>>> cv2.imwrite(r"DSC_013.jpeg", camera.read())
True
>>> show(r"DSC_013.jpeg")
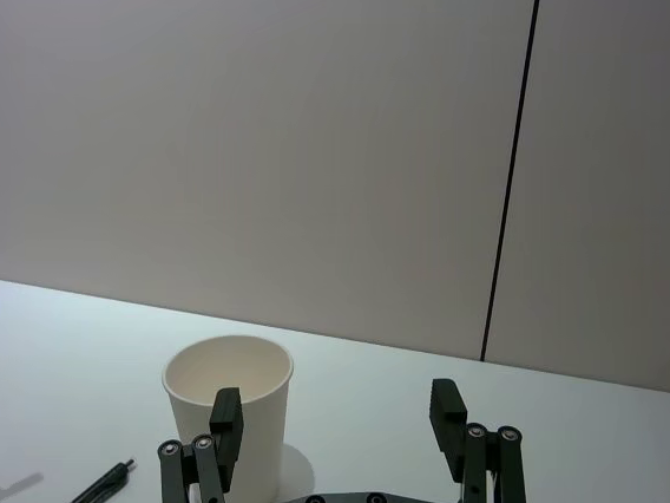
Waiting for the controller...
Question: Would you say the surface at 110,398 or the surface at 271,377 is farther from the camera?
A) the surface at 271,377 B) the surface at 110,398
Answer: B

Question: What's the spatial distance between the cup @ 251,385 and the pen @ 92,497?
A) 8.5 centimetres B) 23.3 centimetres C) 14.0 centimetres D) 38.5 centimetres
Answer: C

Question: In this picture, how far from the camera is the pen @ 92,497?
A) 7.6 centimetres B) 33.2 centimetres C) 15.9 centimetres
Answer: B

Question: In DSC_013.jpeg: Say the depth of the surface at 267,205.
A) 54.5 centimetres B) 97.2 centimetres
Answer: A

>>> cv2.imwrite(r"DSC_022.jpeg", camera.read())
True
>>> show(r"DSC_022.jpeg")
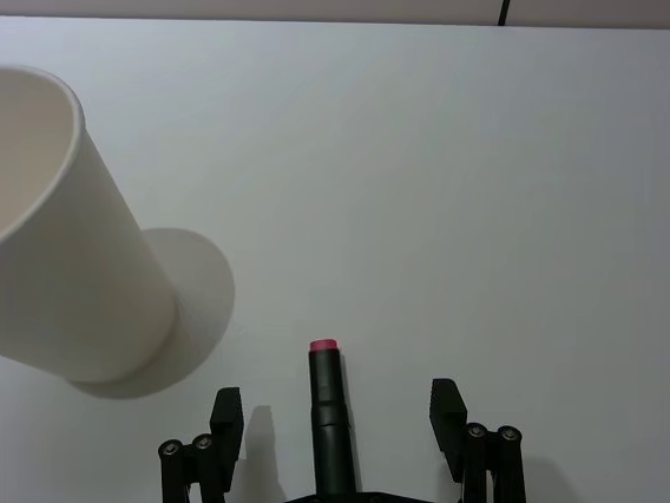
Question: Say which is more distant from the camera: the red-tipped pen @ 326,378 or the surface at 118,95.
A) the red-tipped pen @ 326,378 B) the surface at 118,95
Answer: B

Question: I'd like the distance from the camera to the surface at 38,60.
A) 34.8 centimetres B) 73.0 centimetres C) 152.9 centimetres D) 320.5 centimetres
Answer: A

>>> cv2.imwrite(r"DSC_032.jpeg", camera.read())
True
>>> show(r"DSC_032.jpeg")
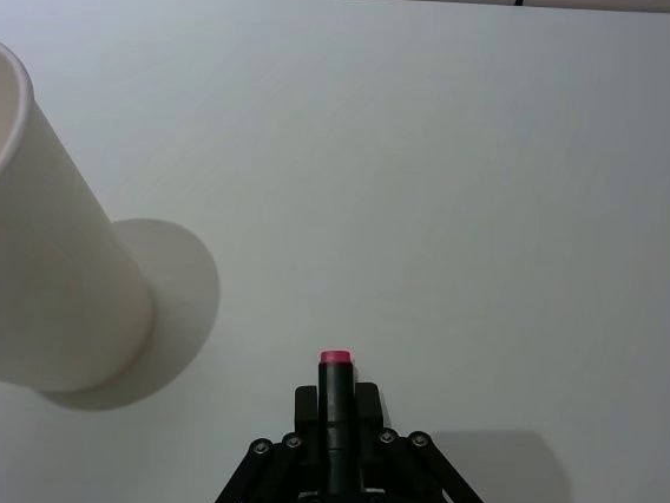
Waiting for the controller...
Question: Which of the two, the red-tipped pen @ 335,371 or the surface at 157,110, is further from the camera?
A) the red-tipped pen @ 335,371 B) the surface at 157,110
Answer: B

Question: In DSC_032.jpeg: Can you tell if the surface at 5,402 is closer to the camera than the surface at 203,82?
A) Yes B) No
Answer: A

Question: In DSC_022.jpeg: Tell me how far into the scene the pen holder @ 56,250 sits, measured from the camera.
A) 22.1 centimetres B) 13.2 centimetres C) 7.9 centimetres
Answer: B

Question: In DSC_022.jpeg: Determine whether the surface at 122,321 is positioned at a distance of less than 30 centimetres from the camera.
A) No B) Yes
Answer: B

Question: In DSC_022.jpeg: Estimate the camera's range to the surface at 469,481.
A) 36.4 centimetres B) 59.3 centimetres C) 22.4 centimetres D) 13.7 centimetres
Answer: D

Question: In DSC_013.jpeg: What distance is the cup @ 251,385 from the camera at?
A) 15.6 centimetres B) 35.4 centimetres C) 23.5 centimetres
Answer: B

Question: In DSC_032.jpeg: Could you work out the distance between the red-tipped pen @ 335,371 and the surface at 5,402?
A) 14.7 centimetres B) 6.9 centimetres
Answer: A

